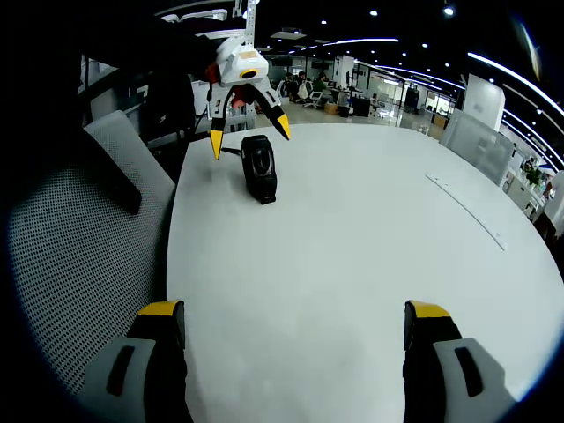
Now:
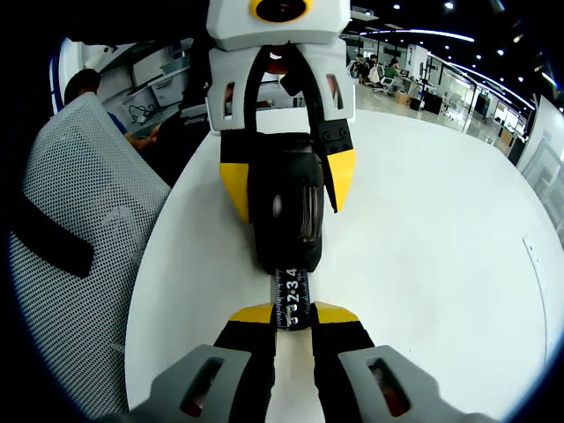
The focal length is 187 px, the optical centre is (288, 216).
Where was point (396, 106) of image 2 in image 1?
[326, 116]
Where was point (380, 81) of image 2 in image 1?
[309, 96]
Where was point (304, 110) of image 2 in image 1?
[249, 131]
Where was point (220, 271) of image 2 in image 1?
[228, 207]
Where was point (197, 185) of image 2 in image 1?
[195, 179]
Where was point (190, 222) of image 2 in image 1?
[200, 194]
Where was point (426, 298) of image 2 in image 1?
[339, 199]
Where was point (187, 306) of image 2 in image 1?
[213, 225]
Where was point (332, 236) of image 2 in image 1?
[281, 184]
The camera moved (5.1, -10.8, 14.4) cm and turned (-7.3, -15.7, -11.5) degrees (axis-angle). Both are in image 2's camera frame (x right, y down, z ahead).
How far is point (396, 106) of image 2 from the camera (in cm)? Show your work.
Match in image 1: (326, 116)
Lens distortion: too large to triangulate
Estimated depth ≈ 280.5 cm
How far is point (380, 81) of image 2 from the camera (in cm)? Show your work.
Match in image 1: (309, 96)
Lens distortion: too large to triangulate
Estimated depth ≈ 320.8 cm
